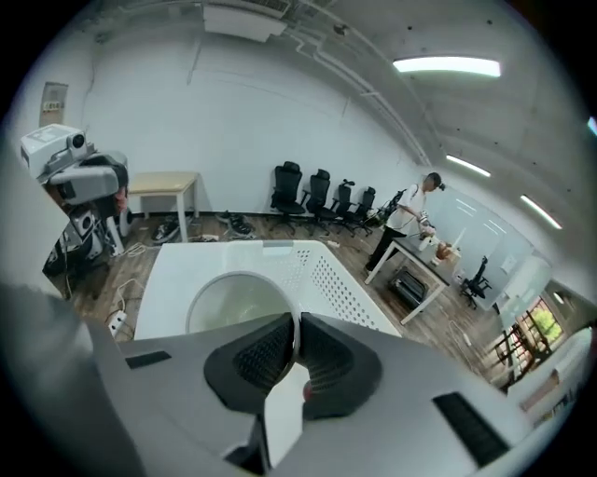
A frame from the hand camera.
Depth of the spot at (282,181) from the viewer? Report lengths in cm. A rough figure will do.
224 centimetres from the camera.
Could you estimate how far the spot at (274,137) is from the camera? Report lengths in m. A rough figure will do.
That's 1.89 metres.
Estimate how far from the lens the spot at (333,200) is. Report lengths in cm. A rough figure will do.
Its depth is about 283 centimetres.
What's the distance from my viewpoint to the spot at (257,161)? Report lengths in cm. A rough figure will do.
Depth: 202 centimetres.
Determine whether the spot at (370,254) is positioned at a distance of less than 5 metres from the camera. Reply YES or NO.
YES
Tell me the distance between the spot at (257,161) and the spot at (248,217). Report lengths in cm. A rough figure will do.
About 100 centimetres, straight-line.
